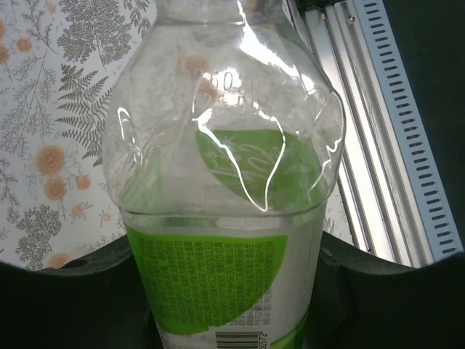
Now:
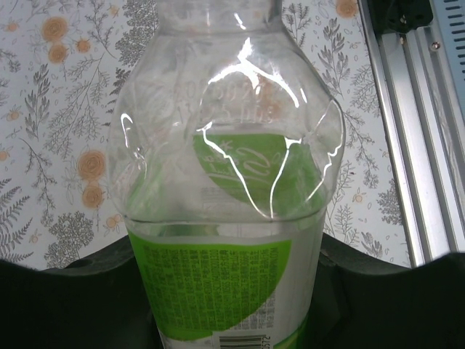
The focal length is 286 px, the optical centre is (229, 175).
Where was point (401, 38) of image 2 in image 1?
[322, 14]
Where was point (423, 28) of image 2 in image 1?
[339, 4]
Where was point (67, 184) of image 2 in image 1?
[29, 180]
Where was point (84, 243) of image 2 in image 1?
[53, 234]
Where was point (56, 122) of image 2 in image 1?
[8, 123]
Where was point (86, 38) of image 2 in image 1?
[26, 37]
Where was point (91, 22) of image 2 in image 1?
[28, 21]
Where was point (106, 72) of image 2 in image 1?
[51, 69]
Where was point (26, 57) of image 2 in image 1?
out of view
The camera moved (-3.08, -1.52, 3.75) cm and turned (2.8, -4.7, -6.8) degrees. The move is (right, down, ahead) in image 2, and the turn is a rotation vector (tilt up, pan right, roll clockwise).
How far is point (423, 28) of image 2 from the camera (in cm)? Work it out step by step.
Match in image 1: (339, 4)
Lens distortion: small
Without the rotation = (339, 4) rotated by (-2.8, 4.7, 6.8) degrees = (383, 32)
Parallax in x = 383 - 423 = -40 px
Pixels from centre = 383 - 229 = 154 px
Depth = (focal length × move right - pixels from centre × move ahead) / parallax = (286 × (-3.08) - 154 × 3.75) / (-40) = (-880.88 - 577.5) / (-40) = -1458.38 / (-40) = 36.5 cm
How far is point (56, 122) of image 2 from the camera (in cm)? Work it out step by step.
Match in image 1: (8, 123)
Lens distortion: small
Without the rotation = (8, 123) rotated by (-2.8, 4.7, 6.8) degrees = (51, 117)
Parallax in x = 51 - 56 = -5 px, too small to triangulate
Depth by eye ≈ 38.3 cm
